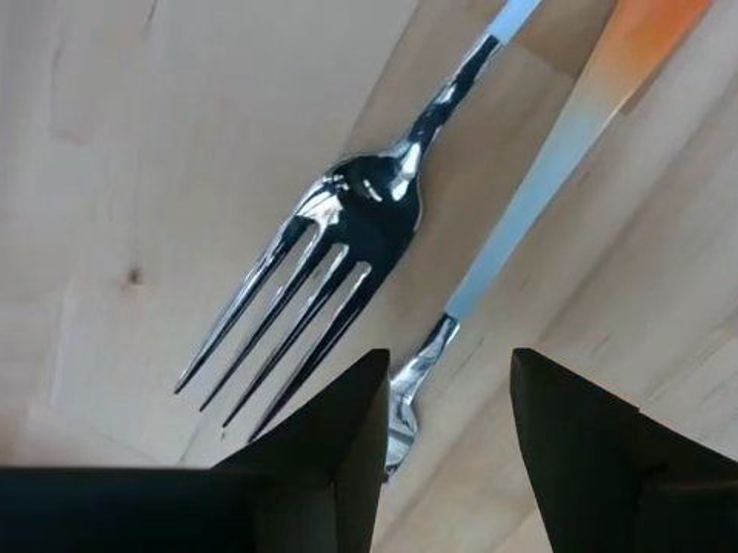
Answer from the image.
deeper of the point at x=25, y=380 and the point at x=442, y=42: point at x=25, y=380
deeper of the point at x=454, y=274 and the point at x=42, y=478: point at x=454, y=274
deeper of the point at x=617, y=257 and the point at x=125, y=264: point at x=125, y=264
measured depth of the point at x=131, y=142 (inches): 5
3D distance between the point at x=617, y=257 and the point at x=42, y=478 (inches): 4
